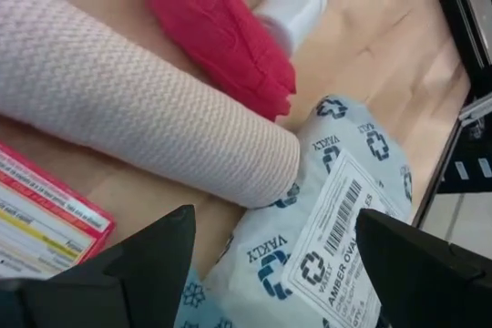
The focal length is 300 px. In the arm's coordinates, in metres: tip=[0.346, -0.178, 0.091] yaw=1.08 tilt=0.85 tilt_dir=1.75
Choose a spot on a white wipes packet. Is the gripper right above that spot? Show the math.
White wipes packet: pixel (329, 238)
Spot straight below the gripper: (168, 214)
Error right in the picture ≈ 0.085 m
Error up in the picture ≈ -0.016 m
Picture right, in the arm's axes = (cos(yaw), sin(yaw)) = (cos(1.08), sin(1.08)) = (0.471, 0.882)
Picture up, in the arm's axes = (-sin(yaw), cos(yaw)) = (-0.882, 0.471)
Move = error right · picture right + error up · picture up = 0.085 · (0.471, 0.882) + (-0.016) · (-0.882, 0.471) = (0.054, 0.067) m
New position = tip + move = (0.346, -0.178) + (0.054, 0.067) = (0.400, -0.111) m
Distance to move = √(0.054² + 0.067²) = 0.086 m
Lined up (within 0.02 m)? 0.086 ≥ 0.02, so no
